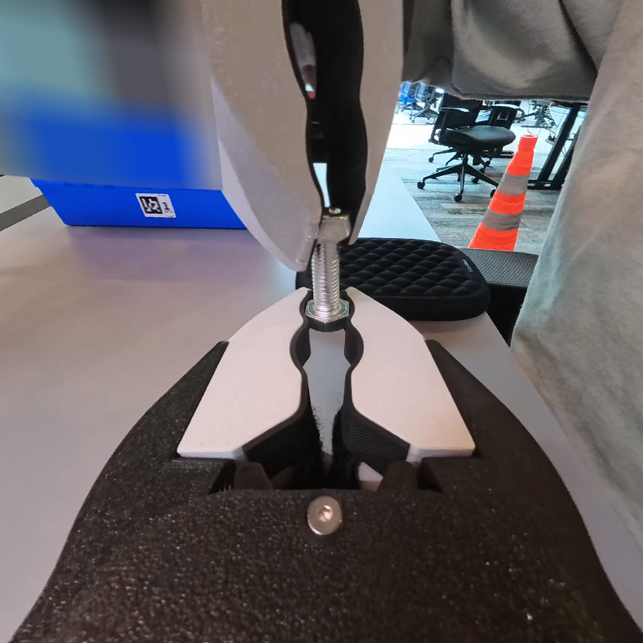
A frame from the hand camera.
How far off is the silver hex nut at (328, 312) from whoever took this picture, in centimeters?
10.8 centimeters
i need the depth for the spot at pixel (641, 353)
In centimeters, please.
15.3 centimeters
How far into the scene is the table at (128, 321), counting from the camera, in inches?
9.9 inches
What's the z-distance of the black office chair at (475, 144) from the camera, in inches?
87.9 inches
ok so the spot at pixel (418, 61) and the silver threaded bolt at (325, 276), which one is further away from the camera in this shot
the spot at pixel (418, 61)
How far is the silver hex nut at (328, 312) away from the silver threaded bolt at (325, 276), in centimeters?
1.4 centimeters
